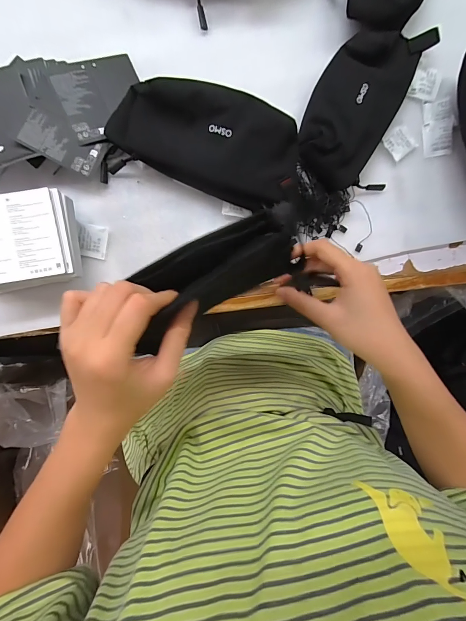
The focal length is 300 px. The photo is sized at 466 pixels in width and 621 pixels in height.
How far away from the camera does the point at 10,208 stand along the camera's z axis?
0.319 metres

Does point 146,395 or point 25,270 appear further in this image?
point 25,270

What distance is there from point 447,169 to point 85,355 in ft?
1.584

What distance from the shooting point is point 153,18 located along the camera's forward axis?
0.383 metres

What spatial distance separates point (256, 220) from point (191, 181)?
0.671ft

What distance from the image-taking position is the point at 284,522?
0.212m

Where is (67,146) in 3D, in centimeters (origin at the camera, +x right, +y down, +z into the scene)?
(-18.9, -18.8, 34.5)

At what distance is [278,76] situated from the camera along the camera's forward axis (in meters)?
0.387

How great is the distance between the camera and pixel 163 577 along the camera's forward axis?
0.196 metres

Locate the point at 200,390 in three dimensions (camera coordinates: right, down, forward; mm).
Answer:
(-37, 93, 349)

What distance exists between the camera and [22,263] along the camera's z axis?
12.64 inches

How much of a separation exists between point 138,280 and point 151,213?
191 mm

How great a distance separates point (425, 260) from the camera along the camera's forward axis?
0.408m

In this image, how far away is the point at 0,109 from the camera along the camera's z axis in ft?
1.097

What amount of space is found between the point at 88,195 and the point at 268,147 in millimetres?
226

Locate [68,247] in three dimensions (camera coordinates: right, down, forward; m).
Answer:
(-0.179, -0.069, 0.328)

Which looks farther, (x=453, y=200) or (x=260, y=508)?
(x=453, y=200)

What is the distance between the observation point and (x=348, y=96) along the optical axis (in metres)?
0.351

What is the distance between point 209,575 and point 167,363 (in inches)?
5.41

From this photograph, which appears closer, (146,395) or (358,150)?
(146,395)

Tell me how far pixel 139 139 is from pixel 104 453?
1.057 feet

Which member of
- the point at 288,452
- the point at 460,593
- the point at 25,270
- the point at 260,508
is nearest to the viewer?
the point at 460,593

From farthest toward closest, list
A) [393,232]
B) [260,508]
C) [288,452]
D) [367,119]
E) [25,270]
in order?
[393,232] → [367,119] → [25,270] → [288,452] → [260,508]
